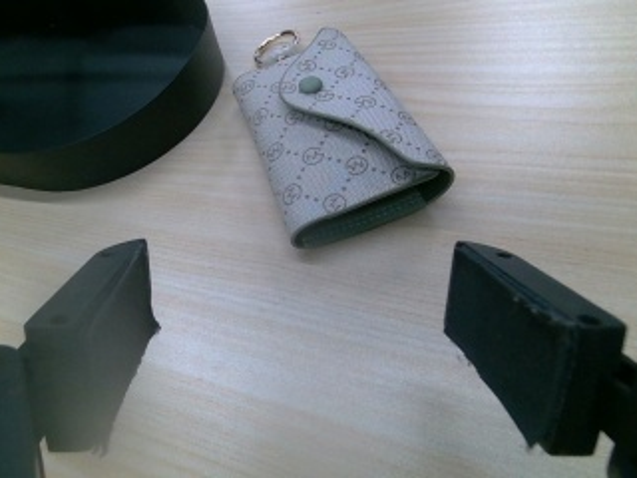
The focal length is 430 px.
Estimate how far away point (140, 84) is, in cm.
26.4
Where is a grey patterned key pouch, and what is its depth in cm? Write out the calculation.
Position in the image: (341, 134)
Edges: (262, 155), (397, 103)
Apparent size = √((397 − 262)² + (155 − 103)²) = 145 px
Real size ≈ 5.9 cm
Depth = focal length × real size / apparent size = 430 × 5.9 / 145 = 17.5 cm
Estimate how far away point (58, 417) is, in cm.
6.9
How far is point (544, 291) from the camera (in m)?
0.07
